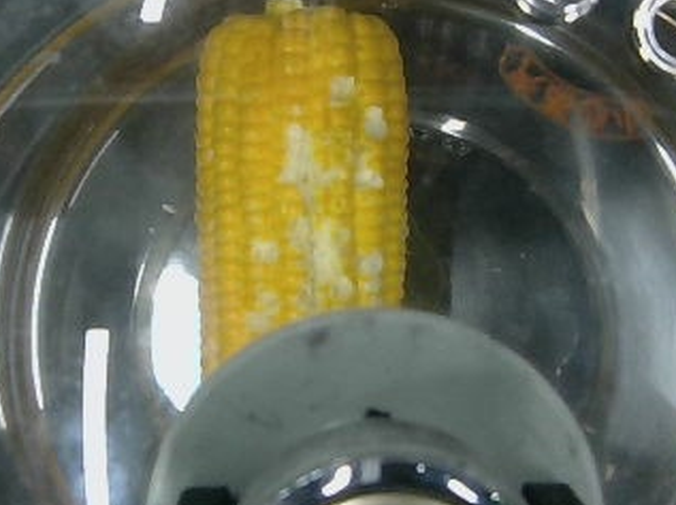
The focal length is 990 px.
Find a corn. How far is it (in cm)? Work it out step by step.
Pixel: (303, 126)
Endpoints: (197, 185), (404, 185)
Size in pixels = 404 − 197 = 207 px
True size ≈ 4.9 cm
Distance = focal length × true size / size in pixels = 990 × 4.9 / 207 = 23.4 cm
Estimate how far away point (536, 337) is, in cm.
27.6
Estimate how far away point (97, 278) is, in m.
0.276
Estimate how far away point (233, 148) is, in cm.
22.8
